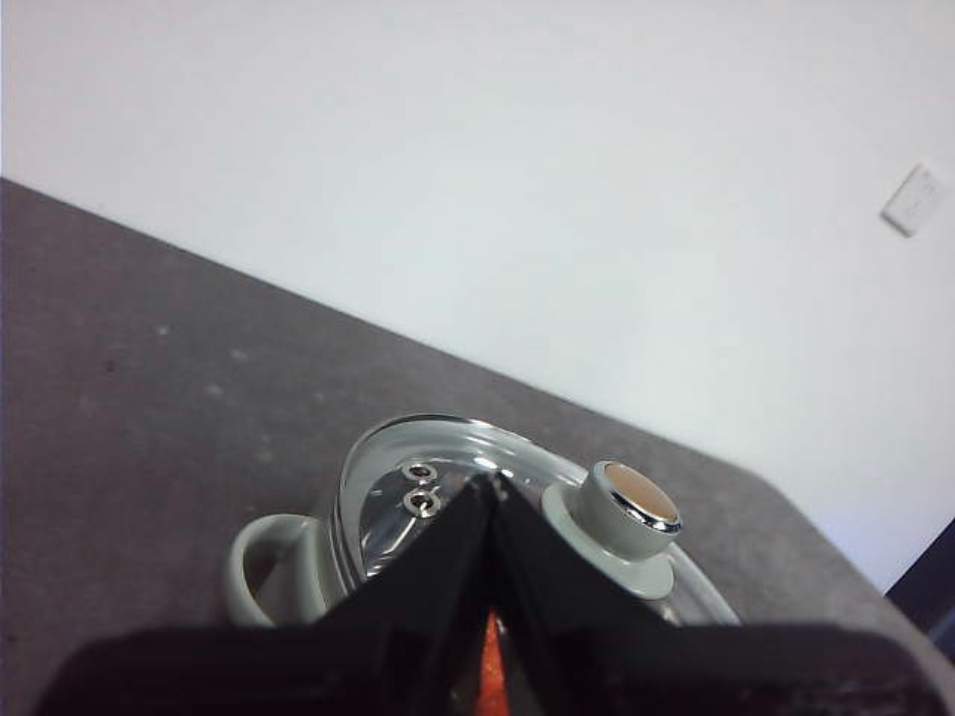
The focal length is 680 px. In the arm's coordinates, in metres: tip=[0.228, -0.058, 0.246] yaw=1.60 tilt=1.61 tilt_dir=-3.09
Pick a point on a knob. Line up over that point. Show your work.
Knob: pixel (627, 506)
Spot straight below the gripper: below the picture
Error right in the picture ≈ 0.092 m
Error up in the picture ≈ 0.137 m
Picture right, in the arm's axes = (cos(yaw), sin(yaw)) = (cos(1.60), sin(1.60)) = (-0.029, 1.000)
Picture up, in the arm's axes = (-sin(yaw), cos(yaw)) = (-1.000, -0.029)
Move = error right · picture right + error up · picture up = 0.092 · (-0.029, 1.000) + 0.137 · (-1.000, -0.029) = (-0.140, 0.088) m
Goal = tip + move = (0.228, -0.058) + (-0.140, 0.088) = (0.088, 0.030) m
Distance to move = √((-0.140)² + 0.088²) = 0.165 m
Lined up before the move (within 0.02 m)? 0.165 ≥ 0.02, so no
